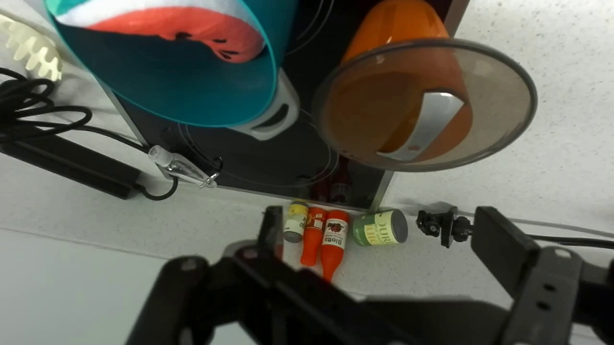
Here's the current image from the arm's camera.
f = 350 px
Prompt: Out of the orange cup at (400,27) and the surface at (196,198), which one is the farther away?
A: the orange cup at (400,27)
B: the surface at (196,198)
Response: B

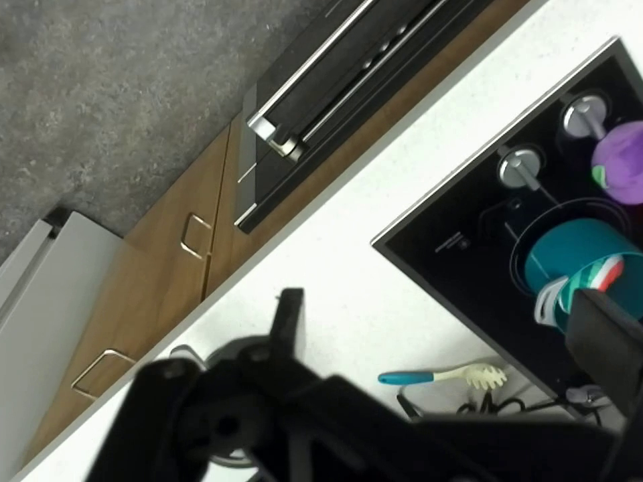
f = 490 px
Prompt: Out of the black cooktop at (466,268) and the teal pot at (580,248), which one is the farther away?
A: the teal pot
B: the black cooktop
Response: B

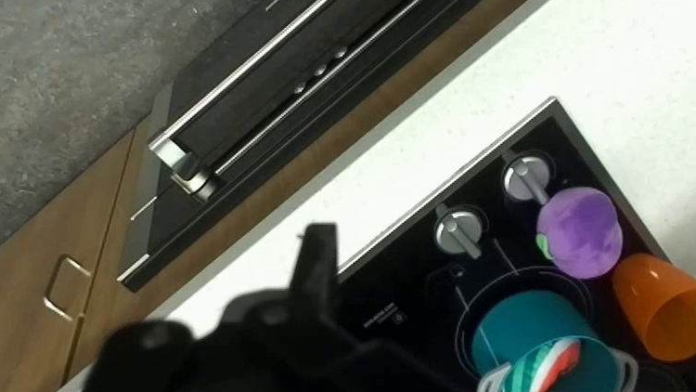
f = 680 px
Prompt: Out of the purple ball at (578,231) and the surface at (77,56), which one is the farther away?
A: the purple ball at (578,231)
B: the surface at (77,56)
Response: B

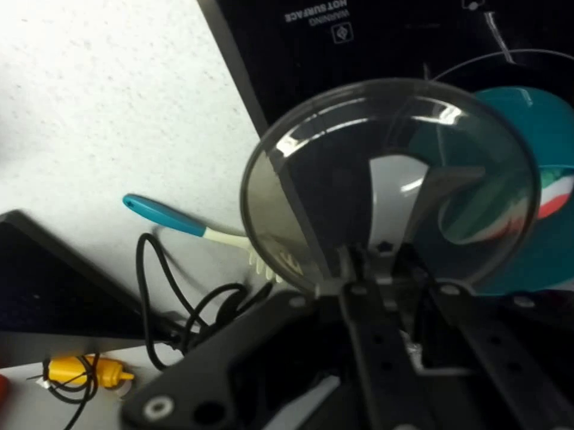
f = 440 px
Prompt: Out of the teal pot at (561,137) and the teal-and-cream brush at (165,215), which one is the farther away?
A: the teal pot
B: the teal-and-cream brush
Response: B

